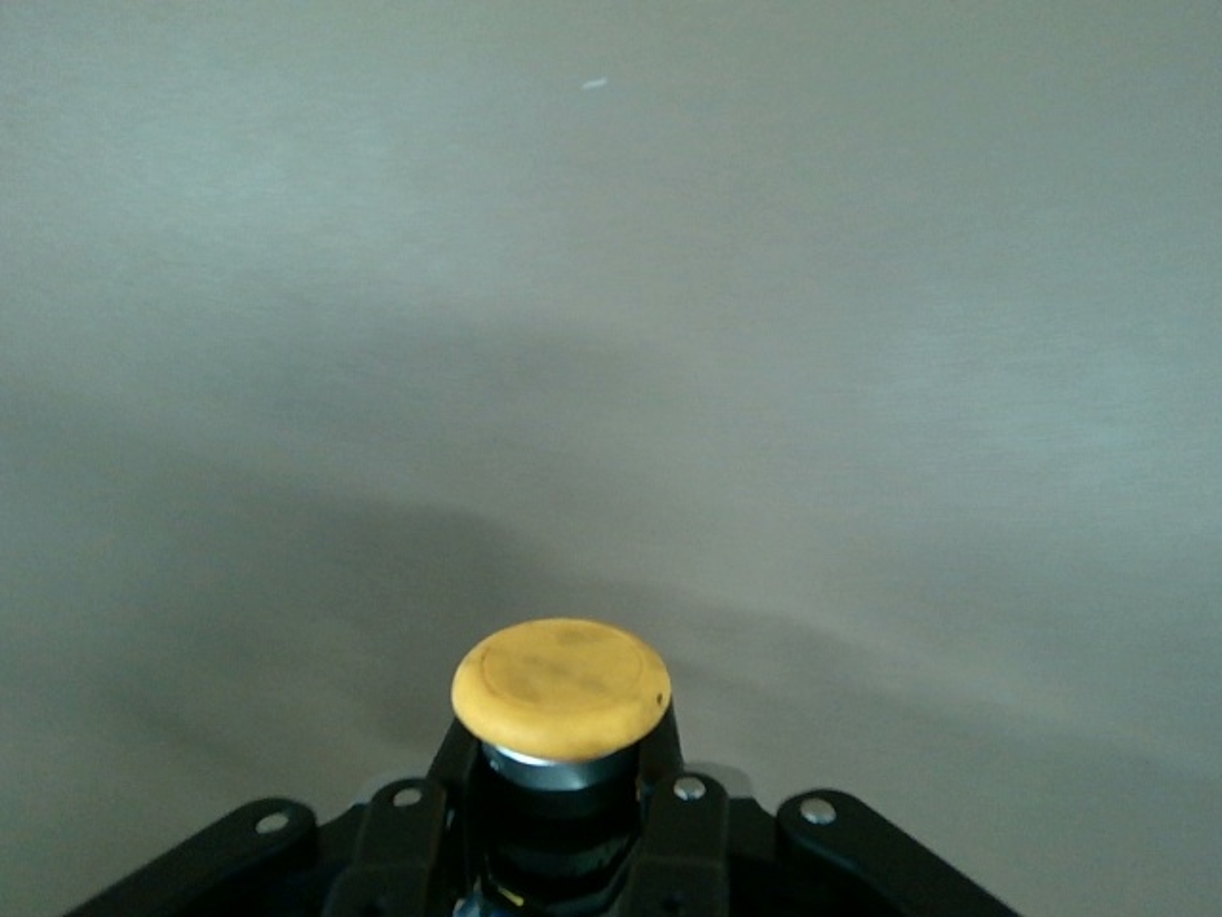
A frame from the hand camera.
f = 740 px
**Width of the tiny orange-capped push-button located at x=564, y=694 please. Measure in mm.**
38

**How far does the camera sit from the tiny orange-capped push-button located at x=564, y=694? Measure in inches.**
4.9

